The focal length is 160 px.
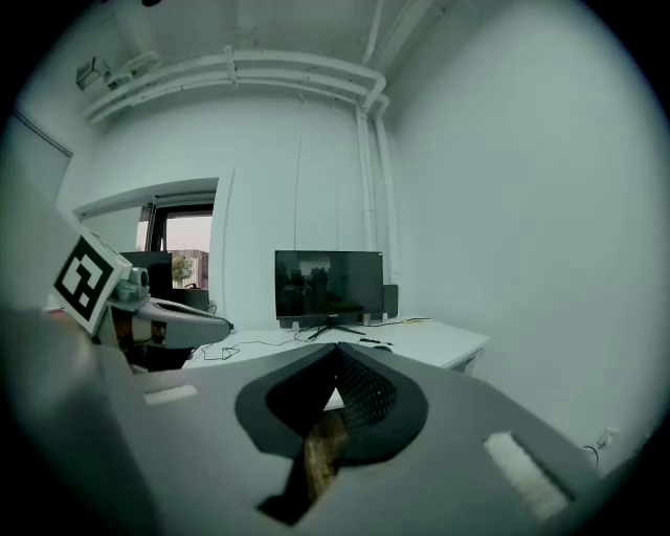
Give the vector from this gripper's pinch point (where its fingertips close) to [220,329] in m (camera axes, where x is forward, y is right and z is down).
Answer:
(0.052, -0.135, 0.025)

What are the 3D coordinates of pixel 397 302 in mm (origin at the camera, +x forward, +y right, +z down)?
(1063, 425, 264)

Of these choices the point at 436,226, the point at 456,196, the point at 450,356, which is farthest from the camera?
the point at 436,226

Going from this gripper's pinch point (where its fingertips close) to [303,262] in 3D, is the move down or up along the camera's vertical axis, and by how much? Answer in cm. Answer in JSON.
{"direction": "up", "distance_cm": 6.6}

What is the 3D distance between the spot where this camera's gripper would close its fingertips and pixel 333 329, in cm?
86.5

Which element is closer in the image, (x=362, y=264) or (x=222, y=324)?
(x=222, y=324)

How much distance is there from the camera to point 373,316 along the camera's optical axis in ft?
3.348

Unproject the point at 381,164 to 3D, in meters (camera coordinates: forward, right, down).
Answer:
(1.231, 0.390, -0.881)

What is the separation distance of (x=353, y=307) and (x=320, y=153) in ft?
3.894

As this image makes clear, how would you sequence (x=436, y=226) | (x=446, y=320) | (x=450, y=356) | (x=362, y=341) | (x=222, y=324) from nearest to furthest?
1. (x=222, y=324)
2. (x=450, y=356)
3. (x=362, y=341)
4. (x=446, y=320)
5. (x=436, y=226)

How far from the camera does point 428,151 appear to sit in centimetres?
96.3

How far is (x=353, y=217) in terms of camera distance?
3.806 ft

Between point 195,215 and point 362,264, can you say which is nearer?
point 362,264

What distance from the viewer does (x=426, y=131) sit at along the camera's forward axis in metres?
0.937

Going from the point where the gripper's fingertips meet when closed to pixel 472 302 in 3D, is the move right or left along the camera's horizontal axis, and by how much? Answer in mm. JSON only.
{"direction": "right", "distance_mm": 788}

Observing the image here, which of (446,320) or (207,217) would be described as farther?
(207,217)

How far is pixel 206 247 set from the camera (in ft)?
3.463

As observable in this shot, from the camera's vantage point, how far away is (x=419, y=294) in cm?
113.7

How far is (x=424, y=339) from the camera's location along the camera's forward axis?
2.273 feet

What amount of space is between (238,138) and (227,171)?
0.335 metres

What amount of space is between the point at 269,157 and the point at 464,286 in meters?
1.593

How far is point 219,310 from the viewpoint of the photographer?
0.844m

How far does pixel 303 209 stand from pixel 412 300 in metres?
1.099

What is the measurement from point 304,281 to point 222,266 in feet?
1.848

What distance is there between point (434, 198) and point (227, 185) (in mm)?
1463

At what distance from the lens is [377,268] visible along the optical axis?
3.005 feet

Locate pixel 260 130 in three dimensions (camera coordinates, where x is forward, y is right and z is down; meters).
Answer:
(0.985, -0.632, -1.104)
